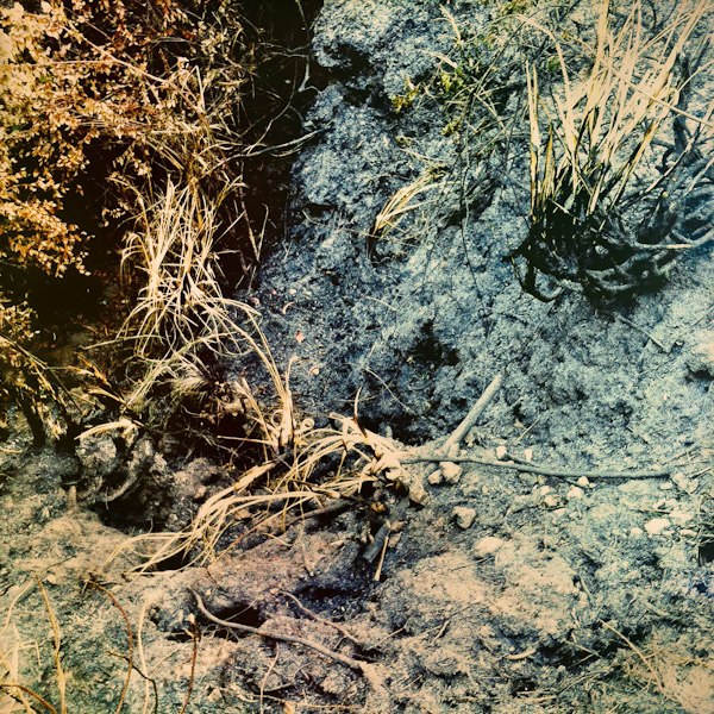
Q: What's the depth to the dry grass clump located at (283, 490) (metres)? Return JSON.
A: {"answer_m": 0.91}
Q: the dry stick located at (536, 468) how wide
(Unit: metres) Return JSON.
A: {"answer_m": 0.01}
Q: What's the depth to the dry stick located at (536, 468) (metres)? Return JSON.
A: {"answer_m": 0.85}
